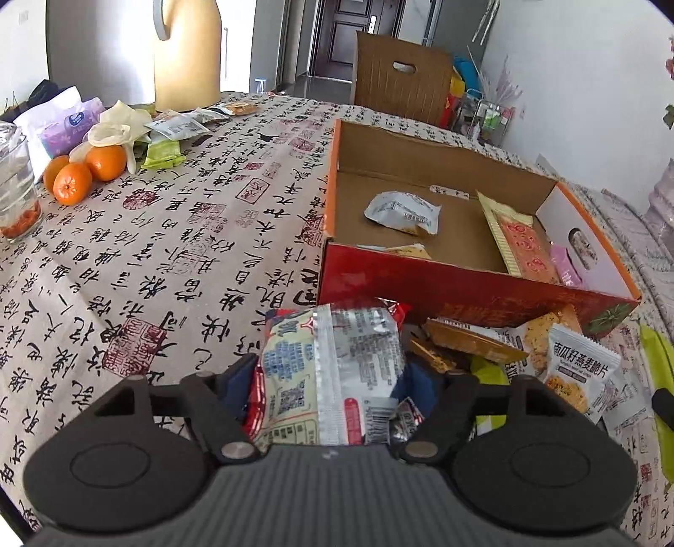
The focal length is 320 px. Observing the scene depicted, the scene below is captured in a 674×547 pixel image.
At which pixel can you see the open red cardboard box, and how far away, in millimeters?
(464, 282), 187 millimeters

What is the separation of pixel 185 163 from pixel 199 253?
7.05 inches

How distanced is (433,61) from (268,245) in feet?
3.67

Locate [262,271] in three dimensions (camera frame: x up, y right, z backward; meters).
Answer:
(0.008, -0.054, -0.245)

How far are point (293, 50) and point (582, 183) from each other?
11.209 ft

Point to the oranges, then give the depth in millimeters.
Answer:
(84, 173), 263 millimeters

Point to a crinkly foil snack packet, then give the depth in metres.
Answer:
(333, 370), 0.123 metres

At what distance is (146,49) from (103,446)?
3.34m

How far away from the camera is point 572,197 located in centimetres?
31.5

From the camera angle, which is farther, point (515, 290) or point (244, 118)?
point (244, 118)

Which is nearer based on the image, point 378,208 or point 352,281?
point 352,281

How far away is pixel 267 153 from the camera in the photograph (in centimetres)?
38.7

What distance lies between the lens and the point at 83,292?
7.85 inches

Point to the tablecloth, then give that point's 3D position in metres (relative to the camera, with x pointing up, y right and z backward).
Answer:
[169,253], at (0.025, -0.138, -0.244)

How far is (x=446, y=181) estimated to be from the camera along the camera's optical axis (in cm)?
36.9

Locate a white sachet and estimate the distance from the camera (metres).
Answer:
[581, 366], 0.152 metres

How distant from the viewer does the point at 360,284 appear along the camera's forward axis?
0.20 m

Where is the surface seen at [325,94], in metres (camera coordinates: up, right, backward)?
(2.129, -0.063, -3.140)

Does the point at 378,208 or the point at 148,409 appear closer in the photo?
the point at 148,409

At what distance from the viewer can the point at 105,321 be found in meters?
0.19

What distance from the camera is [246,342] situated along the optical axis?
20.1 centimetres

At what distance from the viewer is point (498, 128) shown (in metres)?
1.69
